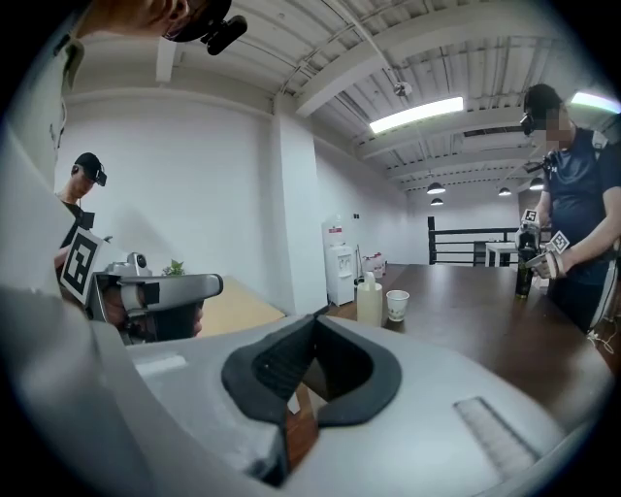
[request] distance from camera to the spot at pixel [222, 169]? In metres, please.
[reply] 1.179 m
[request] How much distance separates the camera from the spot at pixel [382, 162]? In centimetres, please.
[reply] 360.0 cm
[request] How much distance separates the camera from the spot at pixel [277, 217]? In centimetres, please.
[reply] 152.8 cm
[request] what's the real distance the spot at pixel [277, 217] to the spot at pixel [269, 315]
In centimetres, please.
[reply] 116.3 cm
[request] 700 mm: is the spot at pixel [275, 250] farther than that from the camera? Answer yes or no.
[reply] yes
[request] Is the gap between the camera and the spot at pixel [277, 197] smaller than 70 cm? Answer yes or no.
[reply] no
